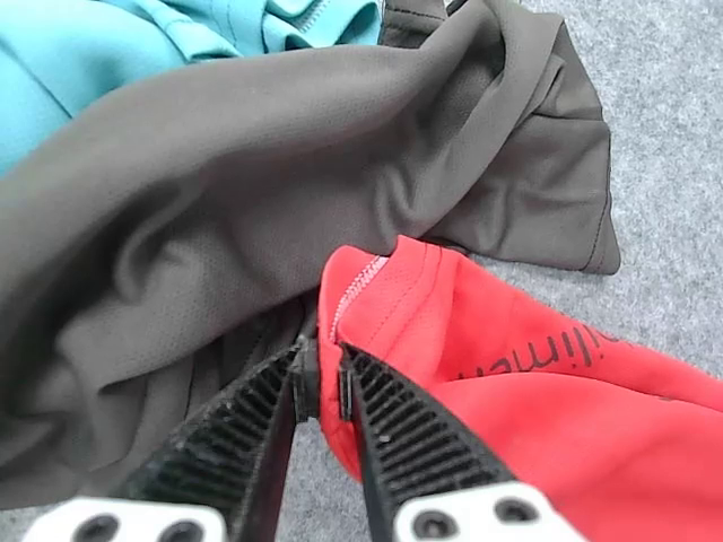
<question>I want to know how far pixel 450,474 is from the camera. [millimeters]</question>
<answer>The z-distance from the camera to pixel 450,474 is 85mm.</answer>
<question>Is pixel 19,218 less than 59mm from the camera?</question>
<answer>no</answer>
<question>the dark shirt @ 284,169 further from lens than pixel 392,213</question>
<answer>no</answer>
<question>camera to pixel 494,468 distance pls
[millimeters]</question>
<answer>The distance from the camera to pixel 494,468 is 85mm.</answer>
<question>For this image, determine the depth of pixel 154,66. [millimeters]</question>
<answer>In camera coordinates, pixel 154,66 has a depth of 146mm.</answer>
